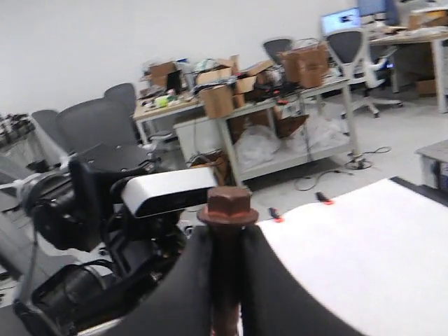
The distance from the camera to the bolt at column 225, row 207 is 0.3 ft.
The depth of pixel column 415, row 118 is 10.6 ft.
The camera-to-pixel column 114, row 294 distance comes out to 0.7 ft.
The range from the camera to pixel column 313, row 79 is 8.1 ft.
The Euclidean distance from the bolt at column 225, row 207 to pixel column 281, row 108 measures 10.1 ft.
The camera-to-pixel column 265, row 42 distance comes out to 12.5 ft.
